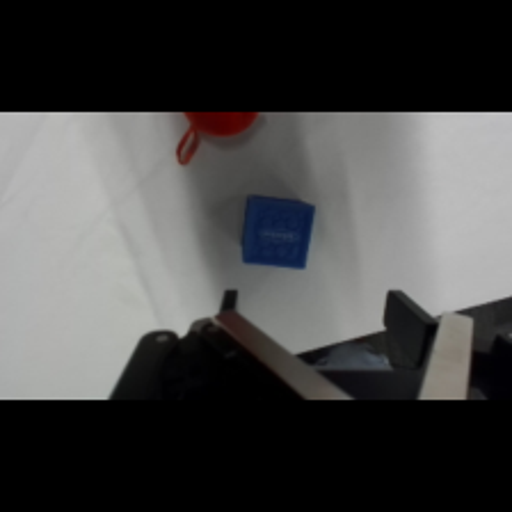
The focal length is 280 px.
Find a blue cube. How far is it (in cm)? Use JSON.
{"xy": [277, 232], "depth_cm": 22.8}
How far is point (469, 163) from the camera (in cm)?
27.0
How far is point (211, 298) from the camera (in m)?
0.294
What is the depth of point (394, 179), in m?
0.271
